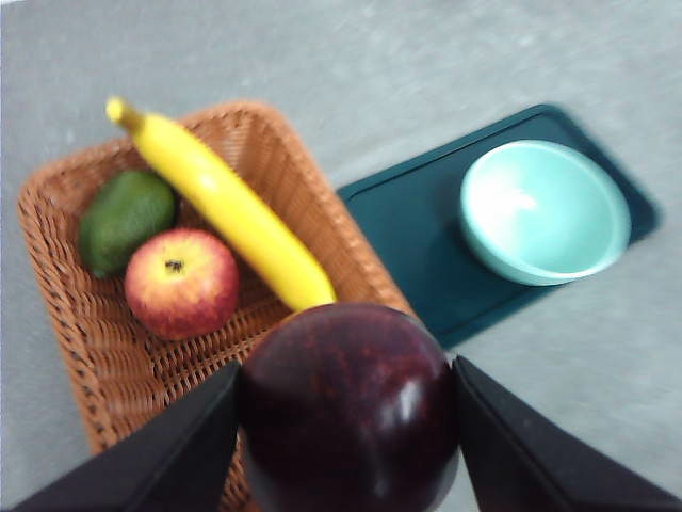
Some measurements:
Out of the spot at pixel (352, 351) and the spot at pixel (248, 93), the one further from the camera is the spot at pixel (248, 93).
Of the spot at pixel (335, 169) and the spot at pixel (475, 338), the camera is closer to the spot at pixel (475, 338).
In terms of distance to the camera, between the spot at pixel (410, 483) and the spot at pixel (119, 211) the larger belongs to the spot at pixel (119, 211).
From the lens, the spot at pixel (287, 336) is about 11 cm away.
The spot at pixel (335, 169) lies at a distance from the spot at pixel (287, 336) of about 34 cm.
